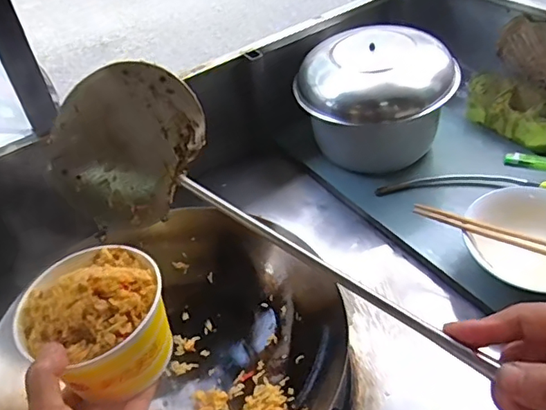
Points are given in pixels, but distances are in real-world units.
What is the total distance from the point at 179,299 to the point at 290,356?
0.166m

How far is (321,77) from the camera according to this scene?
0.758 metres

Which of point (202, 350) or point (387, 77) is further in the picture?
point (387, 77)

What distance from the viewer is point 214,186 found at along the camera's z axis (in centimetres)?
84.9

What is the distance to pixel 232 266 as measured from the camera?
67.1cm

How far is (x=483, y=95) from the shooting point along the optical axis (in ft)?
2.708

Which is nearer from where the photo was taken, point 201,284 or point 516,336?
point 516,336

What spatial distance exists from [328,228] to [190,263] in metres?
0.213

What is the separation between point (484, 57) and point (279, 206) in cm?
43.2

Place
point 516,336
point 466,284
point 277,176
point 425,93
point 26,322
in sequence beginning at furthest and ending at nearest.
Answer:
1. point 277,176
2. point 425,93
3. point 466,284
4. point 26,322
5. point 516,336

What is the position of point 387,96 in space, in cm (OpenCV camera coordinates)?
(16.9, -15.9, 75.5)

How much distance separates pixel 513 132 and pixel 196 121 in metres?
0.592

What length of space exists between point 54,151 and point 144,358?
18.0 cm

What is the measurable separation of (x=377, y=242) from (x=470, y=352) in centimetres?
44.7

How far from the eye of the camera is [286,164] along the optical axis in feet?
2.840

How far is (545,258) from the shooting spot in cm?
60.2

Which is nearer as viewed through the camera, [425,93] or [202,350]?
[202,350]

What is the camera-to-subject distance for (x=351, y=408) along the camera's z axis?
574 millimetres

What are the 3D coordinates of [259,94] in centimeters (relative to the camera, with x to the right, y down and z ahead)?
(-2.1, -17.0, 79.9)

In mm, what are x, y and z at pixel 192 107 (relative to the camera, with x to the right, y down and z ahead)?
(-62, -76, 409)

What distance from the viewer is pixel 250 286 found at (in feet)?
2.172

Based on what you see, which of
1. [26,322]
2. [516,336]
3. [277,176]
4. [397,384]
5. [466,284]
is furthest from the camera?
[277,176]

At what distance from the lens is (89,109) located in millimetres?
411
